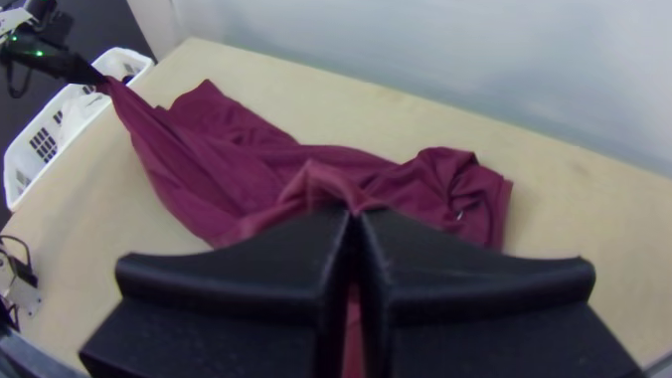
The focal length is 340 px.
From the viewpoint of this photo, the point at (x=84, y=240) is 459 mm away.
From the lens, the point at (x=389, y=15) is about 546 mm away.
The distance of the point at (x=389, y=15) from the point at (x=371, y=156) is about 296 mm.
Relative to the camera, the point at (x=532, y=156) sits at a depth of 394 mm.
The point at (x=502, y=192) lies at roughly 340 mm from the camera.
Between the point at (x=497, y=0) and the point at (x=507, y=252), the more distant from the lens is the point at (x=497, y=0).
